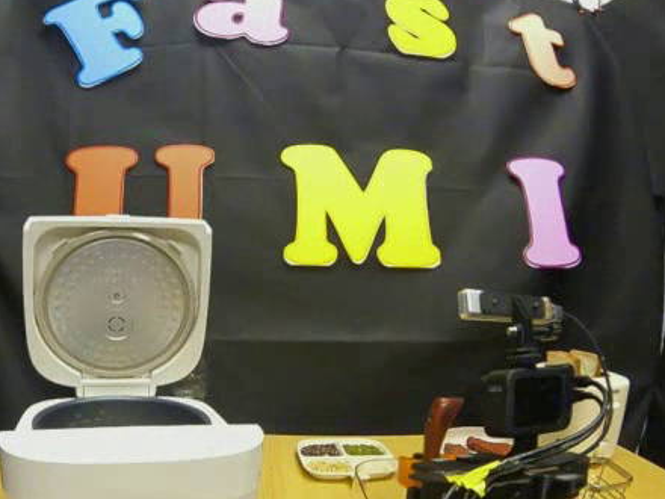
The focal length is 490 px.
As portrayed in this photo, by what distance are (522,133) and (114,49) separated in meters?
0.941

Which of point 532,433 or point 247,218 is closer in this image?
point 532,433

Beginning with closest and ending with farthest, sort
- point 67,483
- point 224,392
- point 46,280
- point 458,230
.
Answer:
point 67,483
point 46,280
point 224,392
point 458,230

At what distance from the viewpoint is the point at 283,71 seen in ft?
3.275

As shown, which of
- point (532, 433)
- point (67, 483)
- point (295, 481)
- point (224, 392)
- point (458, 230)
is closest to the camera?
point (67, 483)

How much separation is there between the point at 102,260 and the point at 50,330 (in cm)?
11.3

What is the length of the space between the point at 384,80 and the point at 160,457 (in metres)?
0.981

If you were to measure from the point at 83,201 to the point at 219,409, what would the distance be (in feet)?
1.808

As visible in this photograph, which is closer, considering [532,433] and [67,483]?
[67,483]

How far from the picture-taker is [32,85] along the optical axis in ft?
2.852

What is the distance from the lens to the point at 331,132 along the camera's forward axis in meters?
1.001

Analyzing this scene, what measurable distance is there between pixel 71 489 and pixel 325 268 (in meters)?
0.734

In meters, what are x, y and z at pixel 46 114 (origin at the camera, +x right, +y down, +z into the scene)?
(-0.582, -0.358, 0.873)

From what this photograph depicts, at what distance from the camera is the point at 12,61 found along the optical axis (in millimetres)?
852

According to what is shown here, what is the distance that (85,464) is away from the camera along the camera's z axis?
0.865 feet

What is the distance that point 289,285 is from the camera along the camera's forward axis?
942 mm

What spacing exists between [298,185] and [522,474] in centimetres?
78.3

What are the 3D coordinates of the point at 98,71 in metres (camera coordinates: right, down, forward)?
(-0.473, -0.469, 0.917)

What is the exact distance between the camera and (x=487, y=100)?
1.055 metres

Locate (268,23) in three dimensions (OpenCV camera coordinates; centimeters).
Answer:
(-10.0, -59.4, 100.6)

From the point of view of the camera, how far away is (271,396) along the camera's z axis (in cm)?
90.4

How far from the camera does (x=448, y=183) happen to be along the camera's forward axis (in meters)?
1.023
